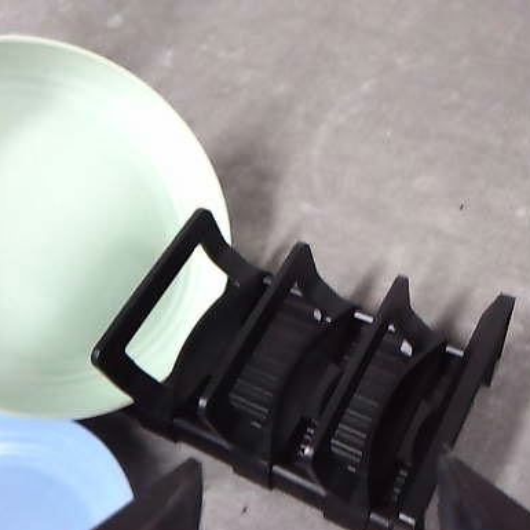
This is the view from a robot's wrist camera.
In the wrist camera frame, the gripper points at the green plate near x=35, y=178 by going up.
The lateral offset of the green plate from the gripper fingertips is 0.153 metres left.
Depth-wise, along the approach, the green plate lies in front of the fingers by 0.240 metres.
